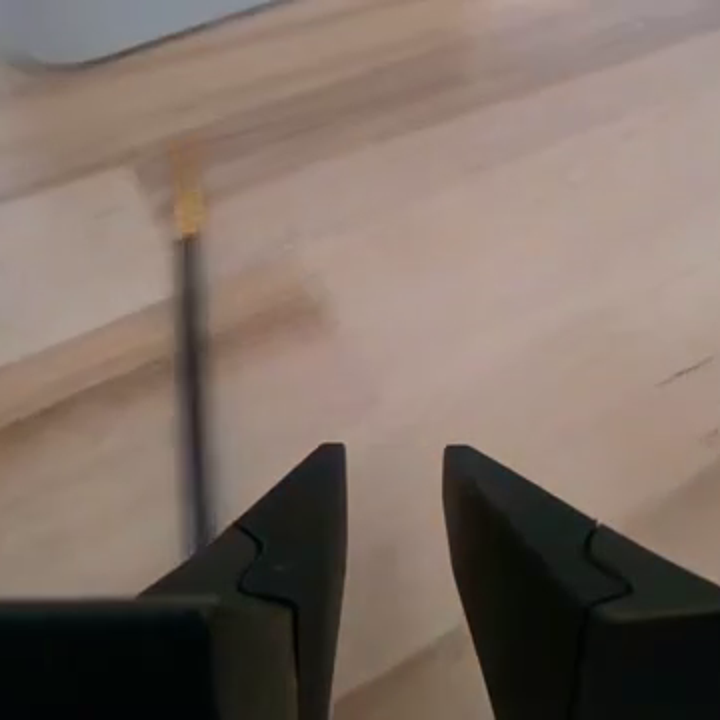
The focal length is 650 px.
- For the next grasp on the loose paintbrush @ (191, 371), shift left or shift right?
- left
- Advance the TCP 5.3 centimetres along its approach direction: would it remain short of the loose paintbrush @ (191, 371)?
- no
